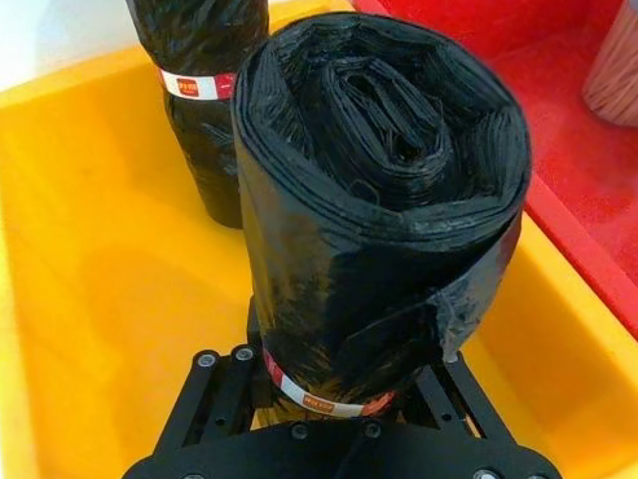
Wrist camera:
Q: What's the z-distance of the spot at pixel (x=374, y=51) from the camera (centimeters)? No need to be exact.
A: It's 10 cm away.
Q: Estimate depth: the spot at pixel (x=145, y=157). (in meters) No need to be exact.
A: Close to 0.27 m.
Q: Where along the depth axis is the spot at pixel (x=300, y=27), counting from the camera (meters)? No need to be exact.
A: About 0.09 m.
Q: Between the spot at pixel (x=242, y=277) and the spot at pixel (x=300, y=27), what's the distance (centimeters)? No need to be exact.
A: It comes to 16 cm.
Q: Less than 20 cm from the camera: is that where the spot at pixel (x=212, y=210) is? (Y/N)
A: N
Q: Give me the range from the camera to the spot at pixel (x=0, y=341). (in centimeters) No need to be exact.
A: Roughly 16 cm from the viewpoint.
